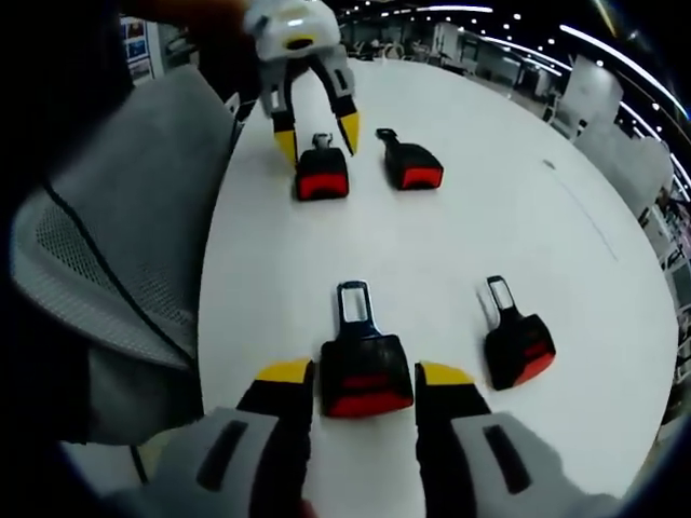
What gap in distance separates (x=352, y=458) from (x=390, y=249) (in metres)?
0.159

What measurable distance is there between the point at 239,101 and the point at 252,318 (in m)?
1.037

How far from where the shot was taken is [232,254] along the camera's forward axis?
0.597ft

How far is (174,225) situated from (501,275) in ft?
1.049

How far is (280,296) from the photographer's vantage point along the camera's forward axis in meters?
0.162

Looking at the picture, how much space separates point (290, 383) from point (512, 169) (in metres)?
0.403

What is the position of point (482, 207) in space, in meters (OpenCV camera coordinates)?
(0.145, -0.064, 0.224)

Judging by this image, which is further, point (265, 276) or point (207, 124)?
point (207, 124)

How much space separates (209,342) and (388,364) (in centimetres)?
12.7

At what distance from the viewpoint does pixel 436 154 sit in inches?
11.02

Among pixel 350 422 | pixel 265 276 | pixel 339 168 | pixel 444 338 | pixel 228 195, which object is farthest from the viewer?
pixel 228 195

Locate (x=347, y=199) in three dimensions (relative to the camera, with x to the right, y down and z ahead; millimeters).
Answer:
(-6, -64, 220)

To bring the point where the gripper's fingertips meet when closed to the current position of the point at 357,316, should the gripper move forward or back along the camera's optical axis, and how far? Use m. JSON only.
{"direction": "forward", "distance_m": 0.030}

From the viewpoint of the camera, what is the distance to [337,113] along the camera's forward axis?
0.655 feet

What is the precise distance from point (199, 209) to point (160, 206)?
6.4 centimetres

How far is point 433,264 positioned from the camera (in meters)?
0.181

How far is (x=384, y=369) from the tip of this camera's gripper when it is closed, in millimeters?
21

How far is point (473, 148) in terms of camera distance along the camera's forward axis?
307mm

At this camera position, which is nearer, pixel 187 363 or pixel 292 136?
pixel 187 363

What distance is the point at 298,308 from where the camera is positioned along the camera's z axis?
0.158 metres

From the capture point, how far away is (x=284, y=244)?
18.9 centimetres

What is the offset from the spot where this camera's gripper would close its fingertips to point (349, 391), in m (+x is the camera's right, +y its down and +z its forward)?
(-0.006, 0.004, -0.020)

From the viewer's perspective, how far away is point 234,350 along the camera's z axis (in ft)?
0.453

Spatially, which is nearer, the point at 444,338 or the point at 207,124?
the point at 444,338

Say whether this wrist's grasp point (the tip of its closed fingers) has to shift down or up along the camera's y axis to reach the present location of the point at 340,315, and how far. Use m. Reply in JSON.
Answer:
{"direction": "up", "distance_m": 0.029}

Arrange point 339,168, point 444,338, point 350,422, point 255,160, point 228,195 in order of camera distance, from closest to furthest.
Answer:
point 350,422 < point 444,338 < point 339,168 < point 228,195 < point 255,160

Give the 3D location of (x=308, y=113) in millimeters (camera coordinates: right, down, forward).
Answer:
(-84, -284, 359)
